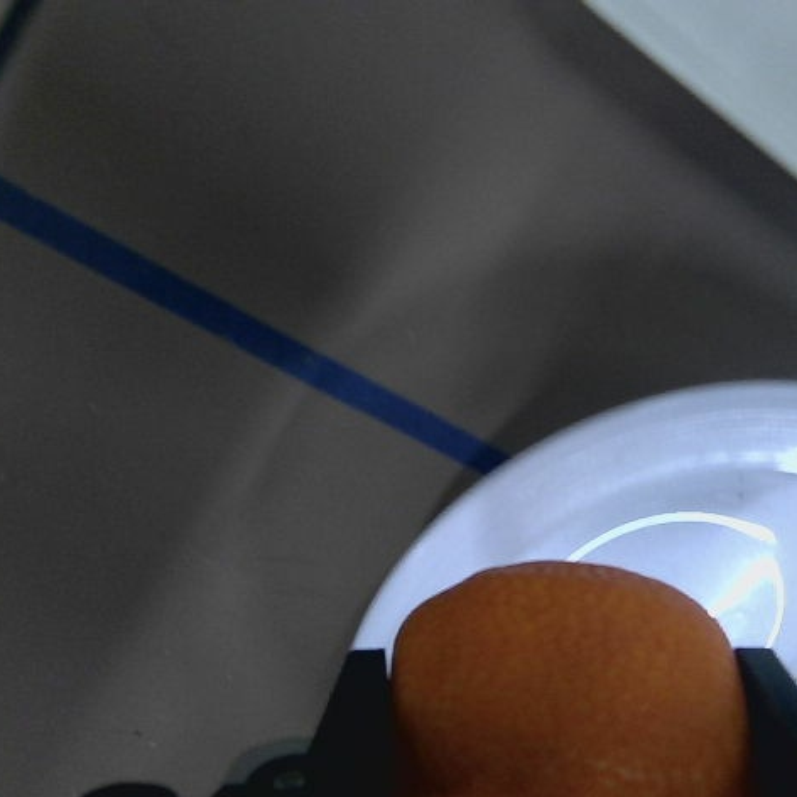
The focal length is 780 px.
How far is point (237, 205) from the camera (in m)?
0.19
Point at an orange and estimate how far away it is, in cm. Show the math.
Position in the image: (559, 684)
Edge pixels: (394, 686), (740, 686)
Size in the image = 740 − 394 = 346 px
True size ≈ 6.1 cm
Depth = focal length × true size ÷ size in the image = 780 × 6.1 ÷ 346 = 13.8 cm
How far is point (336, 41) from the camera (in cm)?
17.6
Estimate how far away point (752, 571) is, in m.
0.26
